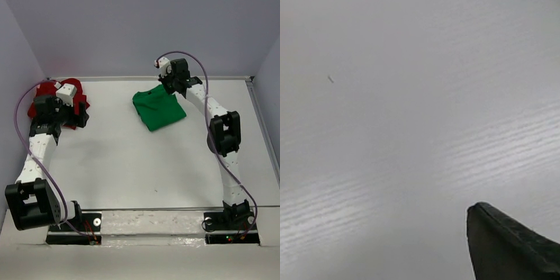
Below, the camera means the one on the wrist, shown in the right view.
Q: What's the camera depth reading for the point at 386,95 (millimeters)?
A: The depth is 341mm.
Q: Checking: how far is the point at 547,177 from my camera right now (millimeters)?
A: 346mm or so.
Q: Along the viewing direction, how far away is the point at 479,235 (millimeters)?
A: 143mm from the camera.
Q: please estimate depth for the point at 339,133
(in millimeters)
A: The point at 339,133 sits about 329mm away.
